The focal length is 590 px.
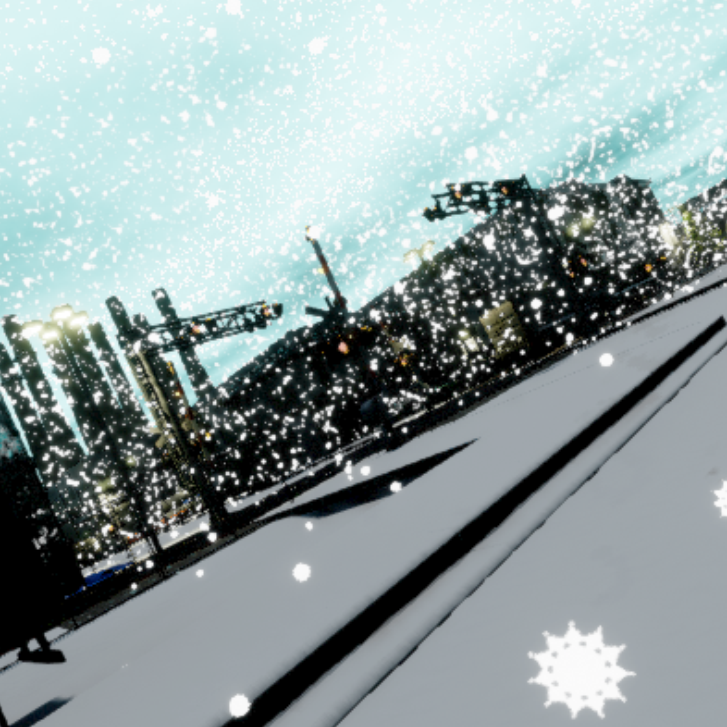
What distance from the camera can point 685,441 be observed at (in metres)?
5.29

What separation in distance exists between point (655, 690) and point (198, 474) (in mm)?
23253

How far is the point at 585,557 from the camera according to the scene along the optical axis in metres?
3.69

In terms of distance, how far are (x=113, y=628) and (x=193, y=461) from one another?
13770 mm

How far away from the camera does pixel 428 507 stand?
241 inches

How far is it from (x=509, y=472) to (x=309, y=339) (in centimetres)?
4603

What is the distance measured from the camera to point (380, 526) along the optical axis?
6.32 meters

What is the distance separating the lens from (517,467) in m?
5.90

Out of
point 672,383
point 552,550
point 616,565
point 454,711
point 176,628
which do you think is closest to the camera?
point 454,711

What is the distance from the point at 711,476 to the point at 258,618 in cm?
352

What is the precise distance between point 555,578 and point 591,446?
3125 millimetres

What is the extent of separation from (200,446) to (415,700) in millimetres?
24603

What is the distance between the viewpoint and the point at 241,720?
2.99m

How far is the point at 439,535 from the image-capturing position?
4.61 m

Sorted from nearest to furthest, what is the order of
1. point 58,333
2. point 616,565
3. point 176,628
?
point 616,565, point 176,628, point 58,333

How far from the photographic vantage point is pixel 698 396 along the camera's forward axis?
6886 mm

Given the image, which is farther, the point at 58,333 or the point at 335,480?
the point at 58,333

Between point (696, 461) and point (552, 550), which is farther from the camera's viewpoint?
point (696, 461)

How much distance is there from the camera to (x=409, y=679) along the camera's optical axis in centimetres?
308

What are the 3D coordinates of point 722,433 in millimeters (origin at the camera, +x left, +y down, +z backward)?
(-2888, 600, -5010)

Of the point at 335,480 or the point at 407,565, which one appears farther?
the point at 335,480

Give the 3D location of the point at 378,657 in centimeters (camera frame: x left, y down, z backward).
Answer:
(-8, 171, -331)

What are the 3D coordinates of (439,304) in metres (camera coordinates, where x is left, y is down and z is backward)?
(-7.66, -5.85, -63.30)
